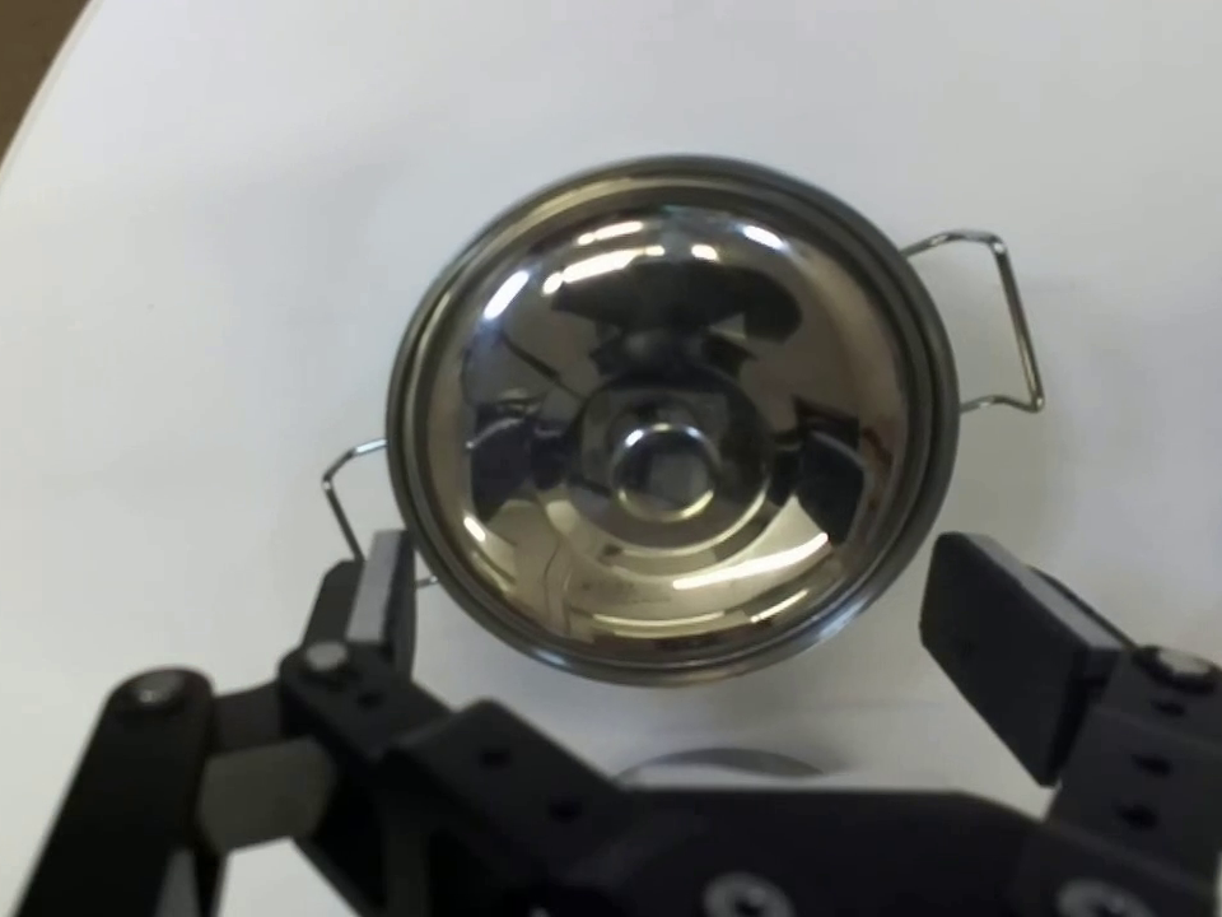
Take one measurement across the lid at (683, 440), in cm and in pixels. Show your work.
Real span ~ 9.4 cm
Opposite edges: (556, 185), (790, 653)
Apparent span = sqrt((790 - 556)**2 + (653 - 185)**2) = 523 px
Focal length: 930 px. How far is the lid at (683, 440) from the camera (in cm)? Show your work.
Depth = focal length * real span / apparent span = 930 * 9.4 / 523 = 16.7 cm
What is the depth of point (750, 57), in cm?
18.7
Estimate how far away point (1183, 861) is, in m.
0.080
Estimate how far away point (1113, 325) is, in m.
0.197
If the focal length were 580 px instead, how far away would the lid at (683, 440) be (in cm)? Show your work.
Depth = focal length * real span / apparent span = 580 * 9.4 / 523 = 10.4 cm
